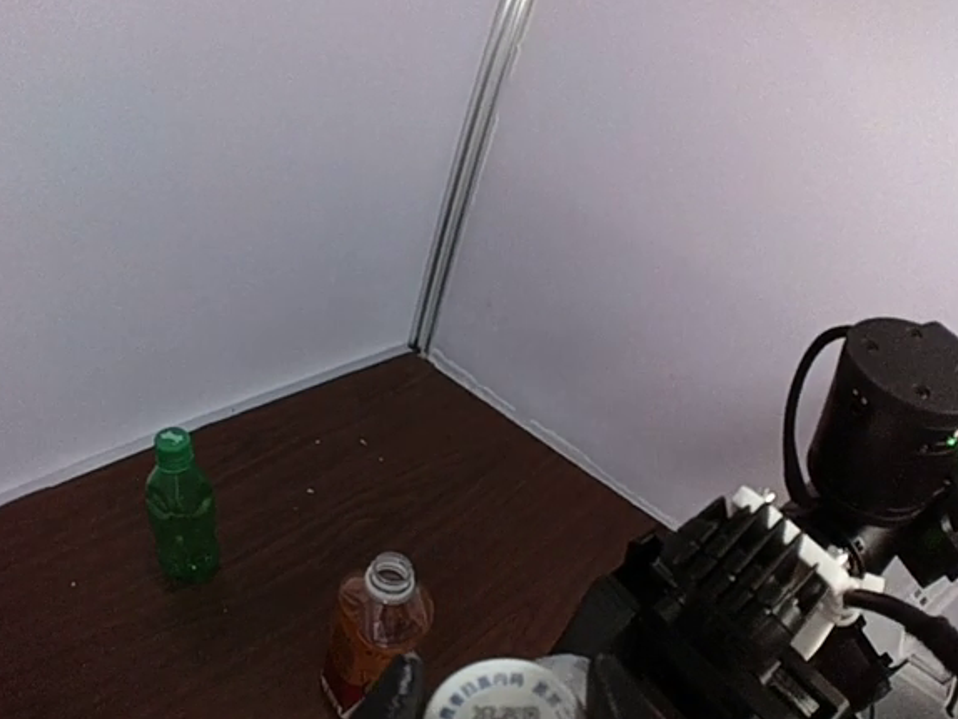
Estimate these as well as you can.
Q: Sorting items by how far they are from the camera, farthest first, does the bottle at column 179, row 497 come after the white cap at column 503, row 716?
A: no
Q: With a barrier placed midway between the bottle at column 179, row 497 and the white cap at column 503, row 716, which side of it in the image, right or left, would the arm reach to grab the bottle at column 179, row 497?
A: left
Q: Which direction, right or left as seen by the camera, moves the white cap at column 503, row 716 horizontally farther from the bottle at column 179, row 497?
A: right
